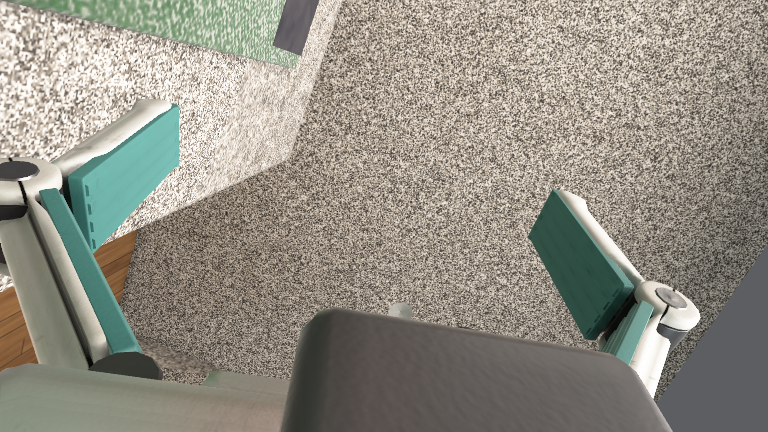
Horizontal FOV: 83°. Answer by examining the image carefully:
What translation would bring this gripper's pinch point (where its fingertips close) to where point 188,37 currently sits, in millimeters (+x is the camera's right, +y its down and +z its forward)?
(-139, -116, 149)

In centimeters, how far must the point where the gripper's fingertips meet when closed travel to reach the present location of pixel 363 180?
167.9

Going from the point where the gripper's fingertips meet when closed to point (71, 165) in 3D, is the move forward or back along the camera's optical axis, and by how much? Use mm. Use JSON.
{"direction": "back", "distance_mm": 61}

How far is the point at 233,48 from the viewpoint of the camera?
1.305 feet

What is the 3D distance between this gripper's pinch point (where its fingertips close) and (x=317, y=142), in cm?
169.3

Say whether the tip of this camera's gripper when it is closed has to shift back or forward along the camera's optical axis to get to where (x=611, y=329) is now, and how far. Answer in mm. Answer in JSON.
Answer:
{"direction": "back", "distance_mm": 37}

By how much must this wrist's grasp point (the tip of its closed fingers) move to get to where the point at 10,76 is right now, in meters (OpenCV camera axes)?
(-0.172, -0.050, 0.035)

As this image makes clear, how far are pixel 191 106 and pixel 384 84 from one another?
56.22 inches

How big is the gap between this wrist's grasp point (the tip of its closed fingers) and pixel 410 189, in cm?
167.3

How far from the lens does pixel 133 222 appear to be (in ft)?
1.20

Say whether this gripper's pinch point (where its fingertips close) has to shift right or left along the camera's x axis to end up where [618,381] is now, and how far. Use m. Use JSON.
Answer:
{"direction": "right", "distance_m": 0.026}

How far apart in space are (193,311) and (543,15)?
197.6 centimetres

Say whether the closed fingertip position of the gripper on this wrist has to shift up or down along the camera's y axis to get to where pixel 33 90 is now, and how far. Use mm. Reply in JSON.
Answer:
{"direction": "up", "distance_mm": 48}

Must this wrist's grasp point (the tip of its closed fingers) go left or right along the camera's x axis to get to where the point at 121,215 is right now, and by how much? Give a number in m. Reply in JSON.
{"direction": "left", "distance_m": 0.072}

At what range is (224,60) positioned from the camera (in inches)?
16.14

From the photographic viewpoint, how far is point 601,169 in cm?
175.4

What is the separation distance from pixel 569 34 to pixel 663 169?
655 millimetres

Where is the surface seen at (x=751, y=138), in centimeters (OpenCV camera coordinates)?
(141.6, -29.9, 167.9)

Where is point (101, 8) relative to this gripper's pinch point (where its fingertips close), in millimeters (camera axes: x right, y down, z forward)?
(-145, -94, 60)

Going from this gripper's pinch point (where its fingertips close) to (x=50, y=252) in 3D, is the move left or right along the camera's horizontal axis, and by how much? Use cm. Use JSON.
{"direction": "left", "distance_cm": 6.0}
